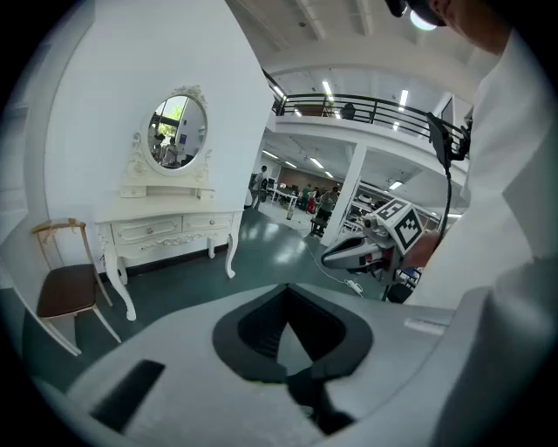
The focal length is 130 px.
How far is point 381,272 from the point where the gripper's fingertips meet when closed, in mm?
216

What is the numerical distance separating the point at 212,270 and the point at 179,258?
0.375 meters

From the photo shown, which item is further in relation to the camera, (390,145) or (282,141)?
(282,141)

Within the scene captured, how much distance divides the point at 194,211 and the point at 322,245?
2.940m

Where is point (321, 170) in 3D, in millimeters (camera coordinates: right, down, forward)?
(1911, -2519, 5938)

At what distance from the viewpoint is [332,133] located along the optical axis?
107.22 inches

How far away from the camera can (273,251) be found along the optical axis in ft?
7.011

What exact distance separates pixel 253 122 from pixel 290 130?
8.666 feet

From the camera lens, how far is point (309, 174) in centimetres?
611.4

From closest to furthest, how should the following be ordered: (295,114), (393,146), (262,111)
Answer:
(262,111) < (393,146) < (295,114)

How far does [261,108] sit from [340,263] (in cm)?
176.4

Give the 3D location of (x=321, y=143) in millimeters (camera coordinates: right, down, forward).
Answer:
(1294, -2587, 3812)

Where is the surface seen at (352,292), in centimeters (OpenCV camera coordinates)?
(105.9, 102.7, 169.2)

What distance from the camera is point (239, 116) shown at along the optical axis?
3.513 feet

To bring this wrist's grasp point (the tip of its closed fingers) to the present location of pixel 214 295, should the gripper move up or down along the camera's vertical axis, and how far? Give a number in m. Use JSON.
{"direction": "down", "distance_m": 0.601}

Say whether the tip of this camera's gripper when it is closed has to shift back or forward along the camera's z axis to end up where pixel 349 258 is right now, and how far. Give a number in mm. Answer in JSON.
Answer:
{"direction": "forward", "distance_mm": 105}

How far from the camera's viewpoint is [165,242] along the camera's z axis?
2.111ft

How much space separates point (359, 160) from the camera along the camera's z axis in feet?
8.231

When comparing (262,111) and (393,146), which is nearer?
(262,111)

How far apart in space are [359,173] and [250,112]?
8.398 feet

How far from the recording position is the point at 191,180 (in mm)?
980

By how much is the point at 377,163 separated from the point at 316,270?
11.599 feet

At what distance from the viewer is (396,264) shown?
182 millimetres

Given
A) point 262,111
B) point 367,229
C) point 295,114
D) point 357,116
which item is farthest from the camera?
point 295,114

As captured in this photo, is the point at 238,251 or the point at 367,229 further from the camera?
the point at 238,251

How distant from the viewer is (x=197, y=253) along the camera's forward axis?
4.396 ft

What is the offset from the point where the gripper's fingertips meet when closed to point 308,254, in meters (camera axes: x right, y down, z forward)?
(0.507, 0.552, 2.359)
